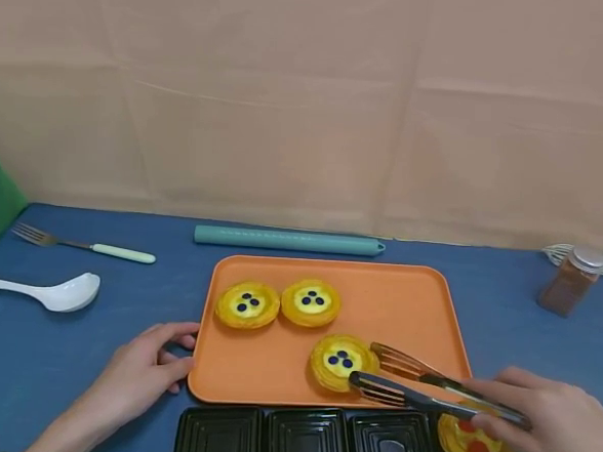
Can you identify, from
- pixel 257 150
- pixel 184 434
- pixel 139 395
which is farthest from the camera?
pixel 257 150

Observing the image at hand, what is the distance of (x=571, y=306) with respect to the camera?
612mm

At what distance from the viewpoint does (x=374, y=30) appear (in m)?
0.489

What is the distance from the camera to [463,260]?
0.710 meters

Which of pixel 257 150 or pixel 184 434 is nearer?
pixel 184 434

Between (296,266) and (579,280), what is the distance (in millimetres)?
357

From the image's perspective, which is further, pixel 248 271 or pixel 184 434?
pixel 248 271

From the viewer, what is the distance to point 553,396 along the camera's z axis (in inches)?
14.96

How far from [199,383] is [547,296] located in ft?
1.465

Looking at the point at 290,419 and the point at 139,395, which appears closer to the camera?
the point at 139,395

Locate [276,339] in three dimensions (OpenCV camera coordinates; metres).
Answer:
(-0.028, 0.148, 0.583)

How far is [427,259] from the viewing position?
0.708m

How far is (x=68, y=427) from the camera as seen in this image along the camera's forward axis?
396mm

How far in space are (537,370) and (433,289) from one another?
6.31 inches

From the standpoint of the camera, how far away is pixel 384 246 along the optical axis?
699 millimetres

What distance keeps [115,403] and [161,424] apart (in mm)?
88

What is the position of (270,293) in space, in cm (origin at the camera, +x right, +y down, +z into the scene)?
(-3.6, 8.9, 58.9)

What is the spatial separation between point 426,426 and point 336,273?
0.754 feet

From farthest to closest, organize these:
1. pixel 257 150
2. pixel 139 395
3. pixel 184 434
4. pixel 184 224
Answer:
pixel 184 224 > pixel 257 150 > pixel 184 434 > pixel 139 395

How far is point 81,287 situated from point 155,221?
15.7 cm

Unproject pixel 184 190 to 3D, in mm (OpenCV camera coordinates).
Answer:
(-162, -55, 691)

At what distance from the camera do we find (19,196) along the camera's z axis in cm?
71.3

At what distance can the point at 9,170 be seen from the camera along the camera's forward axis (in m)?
0.679
